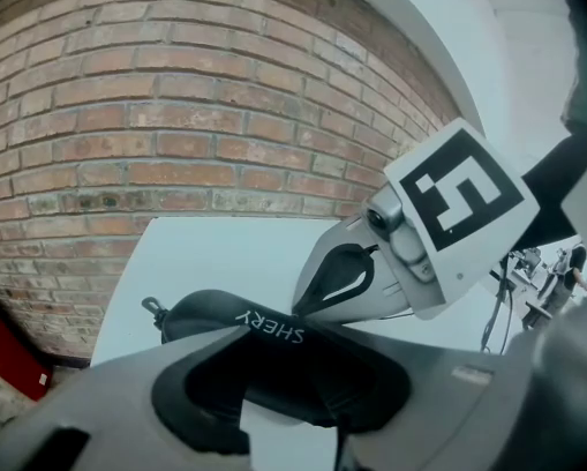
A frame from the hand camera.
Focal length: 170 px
Is the case lid seen at x=275, y=326 set back farther from the camera than pixel x=277, y=215?
no
Between pixel x=233, y=208 and pixel x=156, y=237, what's closest to the camera?
Of pixel x=233, y=208 and pixel x=156, y=237, the shallower in depth is pixel x=156, y=237.
Pixel x=394, y=229 and pixel x=326, y=140: which of them is farther from the lens?
In this photo, of pixel x=394, y=229 and pixel x=326, y=140, the more distant one is pixel x=326, y=140.
What is the distance between the camera and pixel x=251, y=211?
Along the camera's viewing axis, pixel x=251, y=211 is 42.8 cm out.
